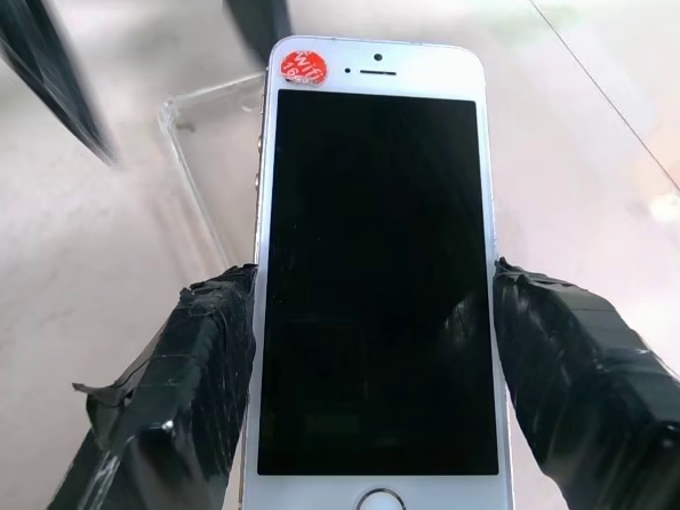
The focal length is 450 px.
the surface at (352, 454) distance to camera	9.1 centimetres
distance camera to the white smartphone near (373, 284)	10.0 centimetres
distance to the surface at (77, 220) minus distance to the surface at (380, 357)	7.7 centimetres
nearer of the surface at (17, 408) and the surface at (189, 104)	the surface at (17, 408)
range to the surface at (585, 116)	21.8 centimetres
distance the surface at (585, 116) to the white smartphone near (373, 284)	17.8 centimetres
sensor-to-surface at (578, 98) distance	22.1 centimetres
